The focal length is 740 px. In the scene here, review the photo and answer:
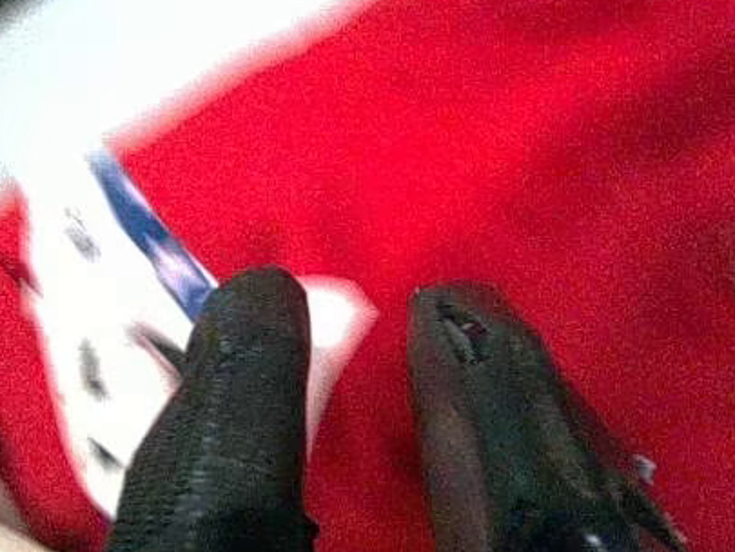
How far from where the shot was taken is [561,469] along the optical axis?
0.063 m

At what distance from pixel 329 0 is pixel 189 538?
258 mm

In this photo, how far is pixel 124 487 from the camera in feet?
0.204

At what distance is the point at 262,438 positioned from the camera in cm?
6.4

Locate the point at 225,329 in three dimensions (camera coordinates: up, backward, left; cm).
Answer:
(-0.6, -7.5, 1.5)

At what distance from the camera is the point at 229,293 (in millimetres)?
86

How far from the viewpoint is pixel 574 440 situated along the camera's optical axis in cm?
6.5

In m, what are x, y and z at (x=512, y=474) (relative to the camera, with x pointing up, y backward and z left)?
(-0.017, -0.063, -0.012)

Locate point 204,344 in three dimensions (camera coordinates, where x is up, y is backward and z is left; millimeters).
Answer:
(-7, -75, 17)

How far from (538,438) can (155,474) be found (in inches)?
1.29

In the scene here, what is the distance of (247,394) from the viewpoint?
0.219 feet

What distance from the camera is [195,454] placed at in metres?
0.061

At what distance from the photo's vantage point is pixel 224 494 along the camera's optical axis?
5.8 centimetres

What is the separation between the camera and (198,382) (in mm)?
68
